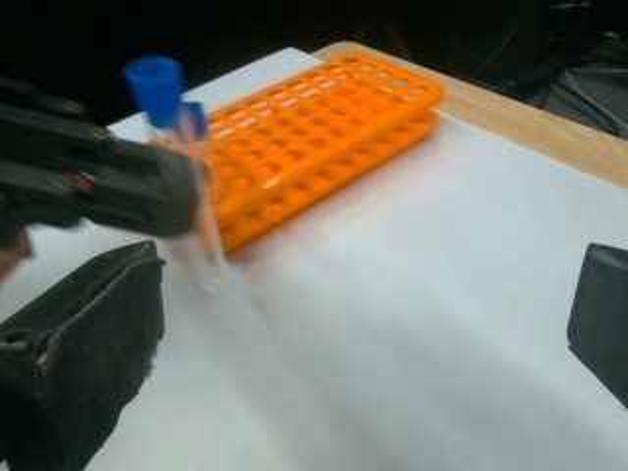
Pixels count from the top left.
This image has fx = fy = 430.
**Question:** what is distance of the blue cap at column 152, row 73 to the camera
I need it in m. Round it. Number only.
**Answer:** 0.14

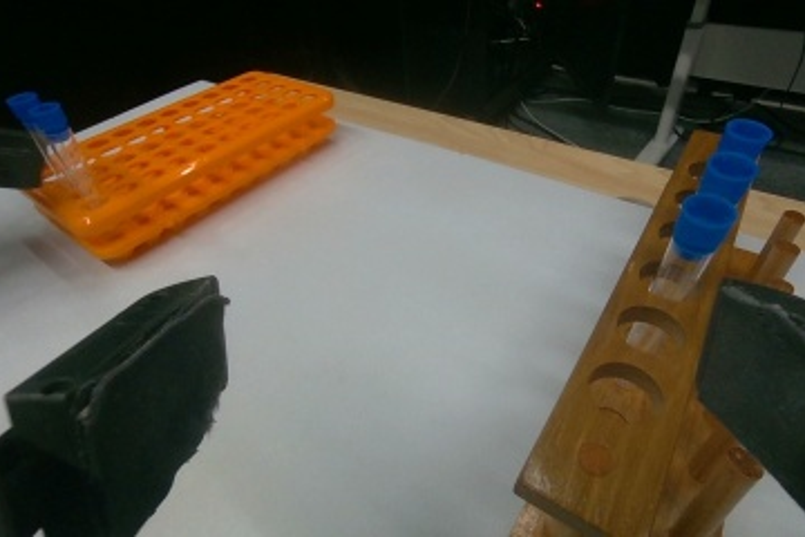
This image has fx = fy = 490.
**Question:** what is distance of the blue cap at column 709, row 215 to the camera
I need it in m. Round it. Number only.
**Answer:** 0.16

